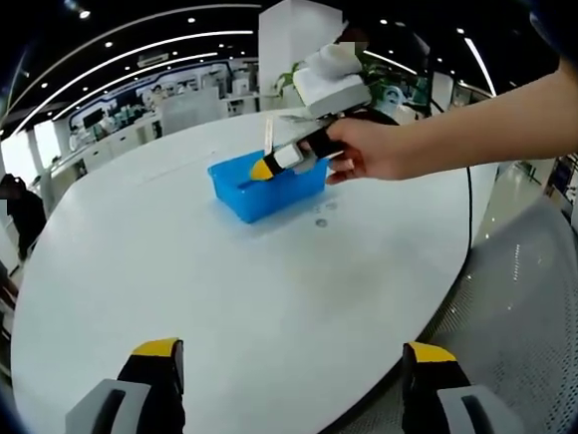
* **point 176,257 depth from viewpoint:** 23.9 centimeters
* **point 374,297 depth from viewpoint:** 19.0 centimeters
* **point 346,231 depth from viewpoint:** 27.1 centimeters
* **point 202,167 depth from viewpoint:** 46.8 centimeters
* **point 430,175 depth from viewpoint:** 44.5 centimeters
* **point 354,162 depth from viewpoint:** 23.0 centimeters
